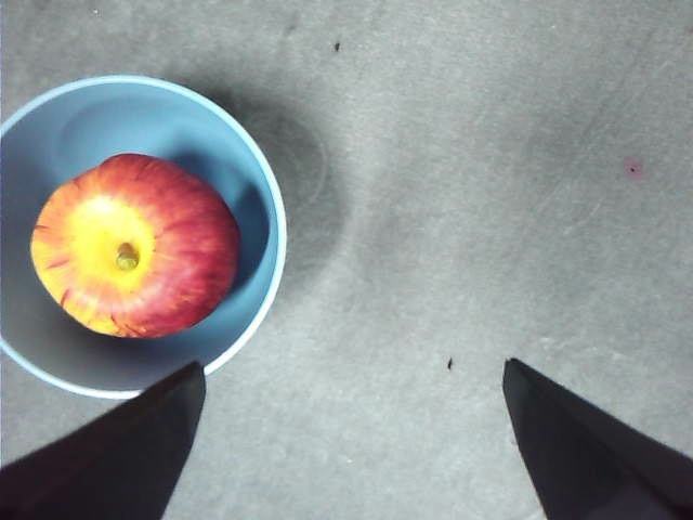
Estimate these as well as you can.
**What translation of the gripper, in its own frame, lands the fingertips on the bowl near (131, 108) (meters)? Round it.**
Left 0.09 m, up 0.06 m, forward 0.11 m

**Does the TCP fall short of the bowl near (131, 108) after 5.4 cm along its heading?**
Yes

